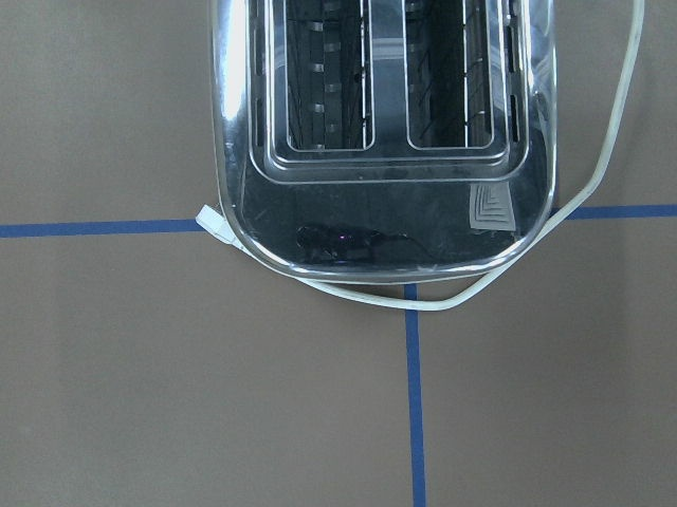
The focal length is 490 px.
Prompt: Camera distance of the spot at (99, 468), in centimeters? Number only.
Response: 39.1

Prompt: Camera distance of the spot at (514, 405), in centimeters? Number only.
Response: 40.0

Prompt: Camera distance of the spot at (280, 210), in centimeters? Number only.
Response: 21.7

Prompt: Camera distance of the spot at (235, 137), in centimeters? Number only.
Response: 21.8

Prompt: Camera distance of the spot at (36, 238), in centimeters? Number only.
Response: 39.9

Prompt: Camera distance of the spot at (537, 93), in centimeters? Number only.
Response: 22.2

